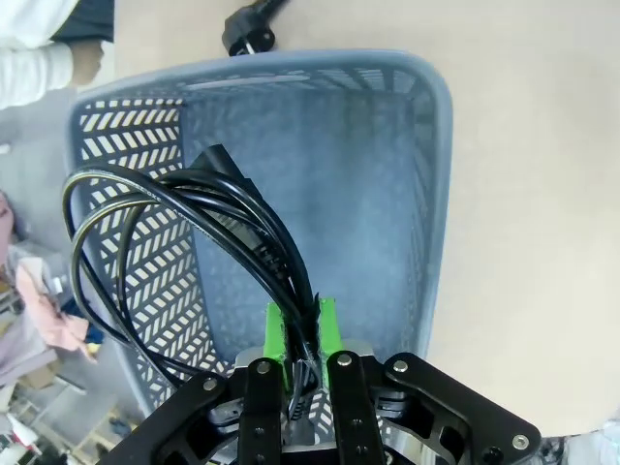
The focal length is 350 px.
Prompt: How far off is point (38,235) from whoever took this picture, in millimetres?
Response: About 1810 millimetres.

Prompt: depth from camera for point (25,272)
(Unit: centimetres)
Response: That's 161.9 centimetres.

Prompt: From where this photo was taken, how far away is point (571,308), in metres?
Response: Depth: 0.258 metres.

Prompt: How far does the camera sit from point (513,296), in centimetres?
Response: Depth: 27.1 centimetres.

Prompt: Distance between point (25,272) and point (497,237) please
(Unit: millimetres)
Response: 2331 millimetres

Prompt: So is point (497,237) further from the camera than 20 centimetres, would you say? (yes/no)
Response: Yes.

